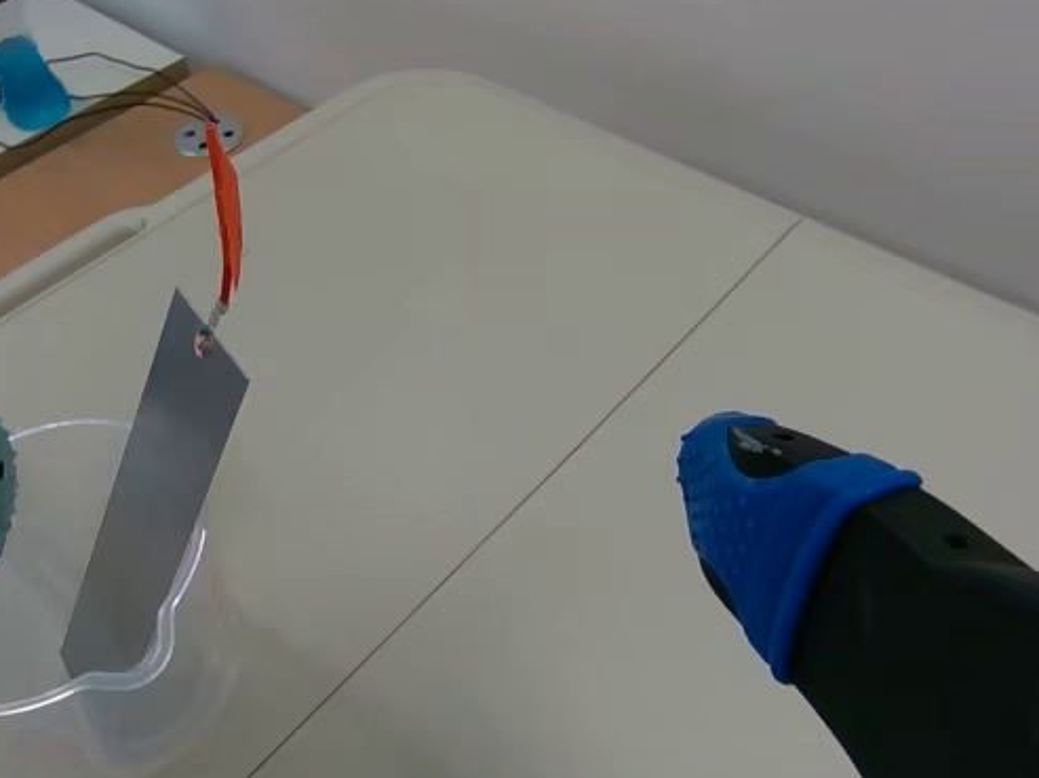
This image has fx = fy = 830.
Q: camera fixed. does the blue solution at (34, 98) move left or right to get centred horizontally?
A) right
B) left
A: A
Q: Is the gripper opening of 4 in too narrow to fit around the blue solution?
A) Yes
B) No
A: B
